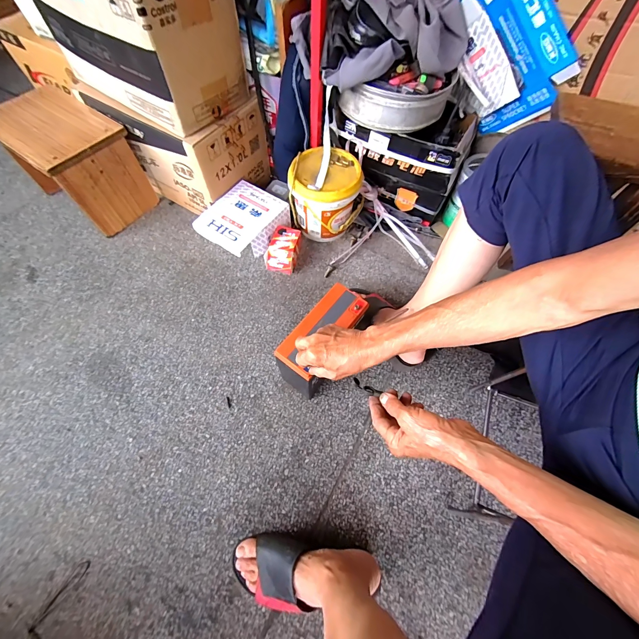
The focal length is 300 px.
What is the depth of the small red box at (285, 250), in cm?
77.5
